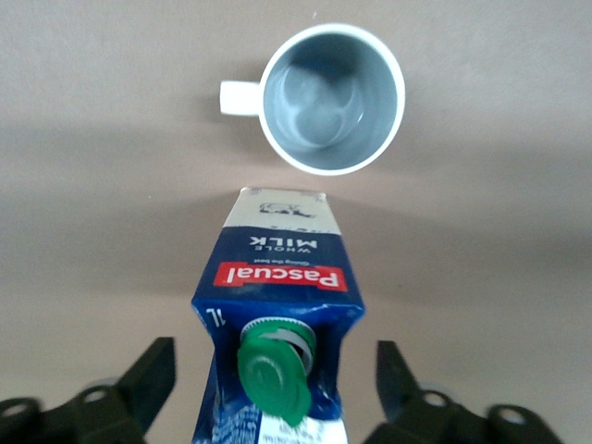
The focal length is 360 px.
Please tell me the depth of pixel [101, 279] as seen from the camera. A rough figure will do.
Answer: 342 mm
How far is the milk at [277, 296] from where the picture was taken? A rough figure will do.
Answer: 144 mm
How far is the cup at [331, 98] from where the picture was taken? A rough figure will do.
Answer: 293 mm
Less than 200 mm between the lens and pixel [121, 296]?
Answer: No
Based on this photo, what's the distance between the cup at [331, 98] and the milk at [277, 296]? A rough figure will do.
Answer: 202 mm
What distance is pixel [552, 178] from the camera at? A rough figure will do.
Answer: 324 mm
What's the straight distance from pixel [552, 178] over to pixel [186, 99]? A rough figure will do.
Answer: 331 mm
